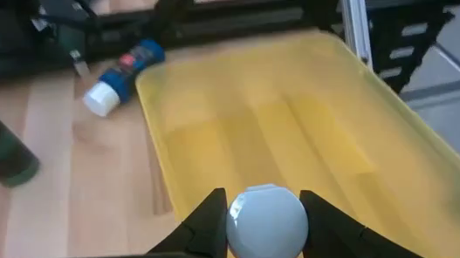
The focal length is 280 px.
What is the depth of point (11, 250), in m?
0.20
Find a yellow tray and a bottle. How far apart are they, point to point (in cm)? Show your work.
Yellow tray: pixel (272, 112), depth ~ 29.2 cm
Bottle: pixel (113, 90), depth ~ 27.1 cm
Gap across the image ~ 15.6 cm
Depth gap = 29.2 - 27.1 = 2.1 cm
Straight-line distance = sqrt(gap across the image**2 + depth gap**2) = sqrt(15.6**2 + 2.1**2) = 15.7 cm
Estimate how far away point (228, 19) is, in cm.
37.2
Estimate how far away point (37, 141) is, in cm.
26.2
